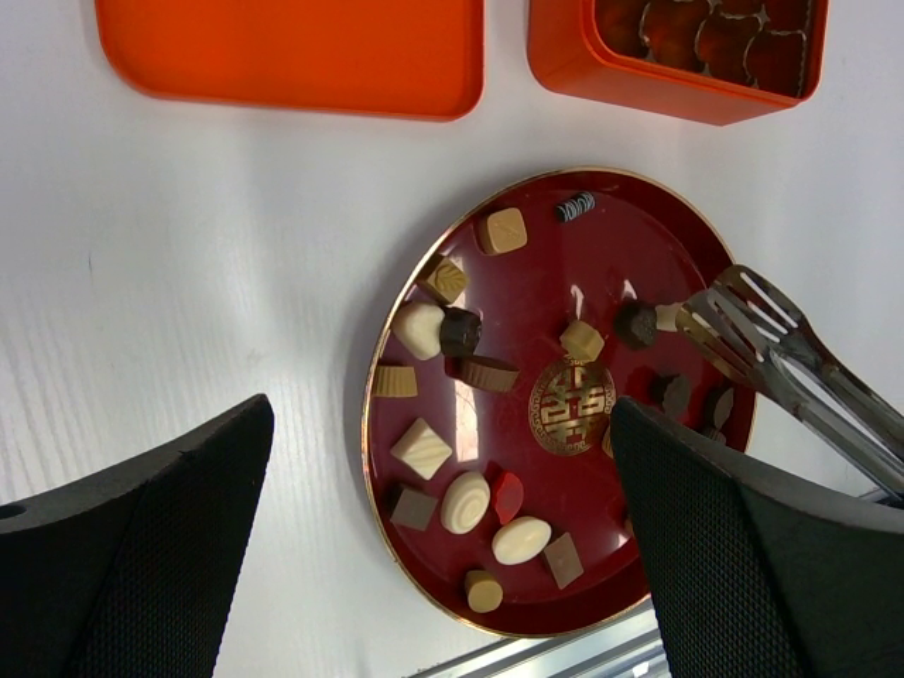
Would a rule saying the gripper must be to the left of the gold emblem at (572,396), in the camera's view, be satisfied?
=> yes
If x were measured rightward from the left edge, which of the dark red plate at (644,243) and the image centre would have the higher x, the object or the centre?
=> the object
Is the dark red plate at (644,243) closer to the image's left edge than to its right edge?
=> no
